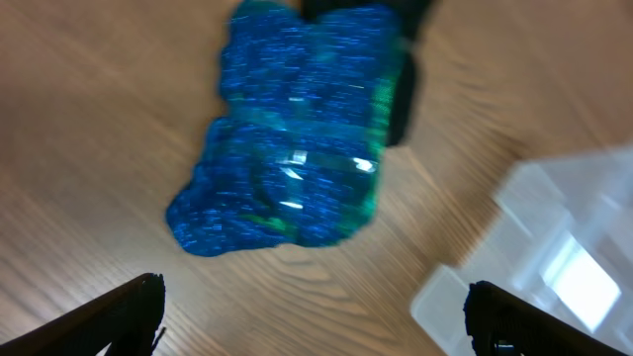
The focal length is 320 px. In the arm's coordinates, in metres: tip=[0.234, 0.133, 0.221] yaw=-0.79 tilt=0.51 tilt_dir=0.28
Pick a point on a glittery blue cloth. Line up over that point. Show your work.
Glittery blue cloth: pixel (280, 189)
Going straight down, the gripper lands at: (258, 212)
Error right in the picture ≈ 0.020 m
Error up in the picture ≈ 0.022 m
Picture right, in the arm's axes = (cos(yaw), sin(yaw)) = (cos(-0.79), sin(-0.79)) = (0.704, -0.710)
Picture up, in the arm's axes = (-sin(yaw), cos(yaw)) = (0.710, 0.704)
Move = error right * picture right + error up * picture up = 0.020 * (0.704, -0.710) + 0.022 * (0.710, 0.704) = (0.030, 0.001) m
Target = tip + move = (0.234, 0.133) + (0.030, 0.001) = (0.264, 0.134) m
Length of the move = sqrt(0.030^2 + 0.001^2) = 0.030 m
Already lined up (within 0.02 m)? 0.030 >= 0.02, so no
